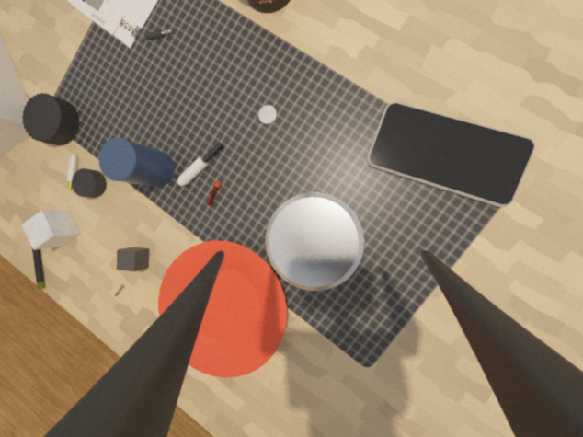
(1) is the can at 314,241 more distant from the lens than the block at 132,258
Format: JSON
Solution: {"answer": false}
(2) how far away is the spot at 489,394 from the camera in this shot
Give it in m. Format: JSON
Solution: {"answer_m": 0.282}
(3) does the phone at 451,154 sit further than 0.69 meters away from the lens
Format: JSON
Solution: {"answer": false}
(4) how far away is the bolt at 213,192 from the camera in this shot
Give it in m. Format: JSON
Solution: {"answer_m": 0.328}
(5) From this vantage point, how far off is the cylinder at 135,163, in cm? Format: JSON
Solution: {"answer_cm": 28.0}
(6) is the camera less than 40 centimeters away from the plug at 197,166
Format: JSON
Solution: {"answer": true}
